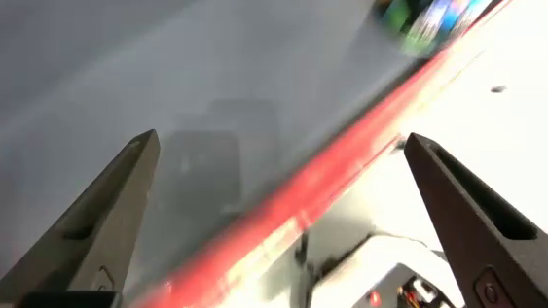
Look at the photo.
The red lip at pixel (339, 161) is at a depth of 21cm.
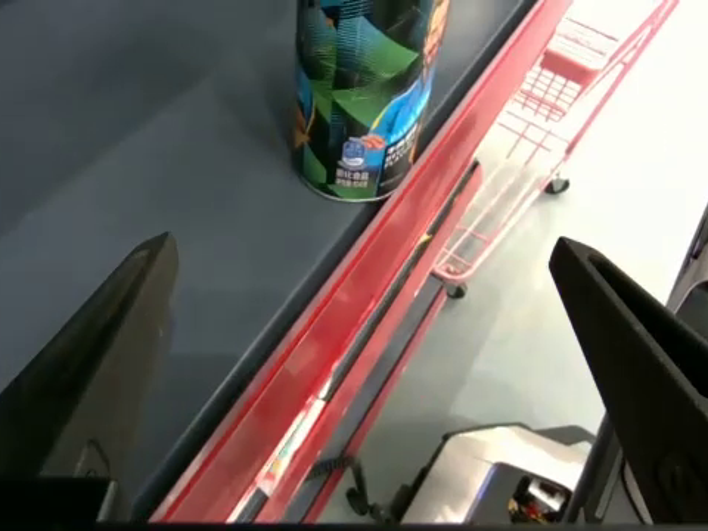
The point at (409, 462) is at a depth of 110cm.
